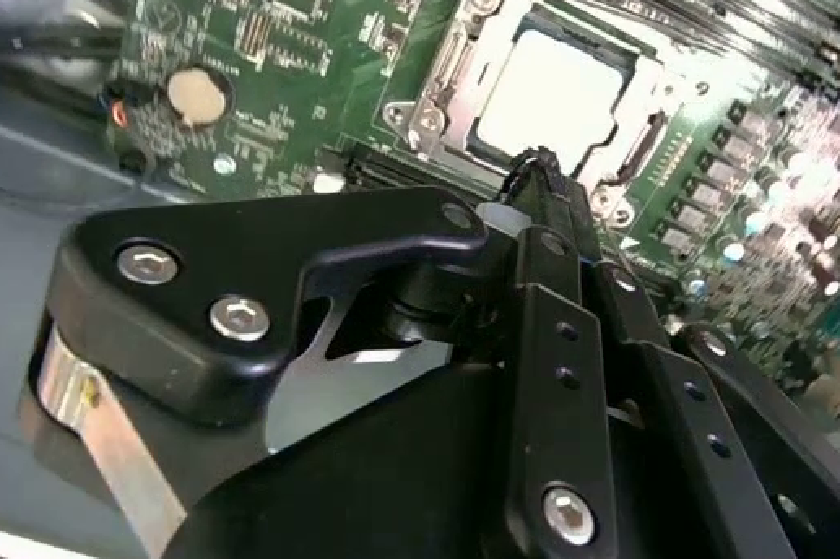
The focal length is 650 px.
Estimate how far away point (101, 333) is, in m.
0.070
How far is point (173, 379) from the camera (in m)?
0.069
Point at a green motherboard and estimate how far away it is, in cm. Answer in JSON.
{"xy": [275, 5], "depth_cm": 21.8}
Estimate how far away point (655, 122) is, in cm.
23.1
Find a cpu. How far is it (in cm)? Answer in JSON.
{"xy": [549, 99], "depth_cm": 22.3}
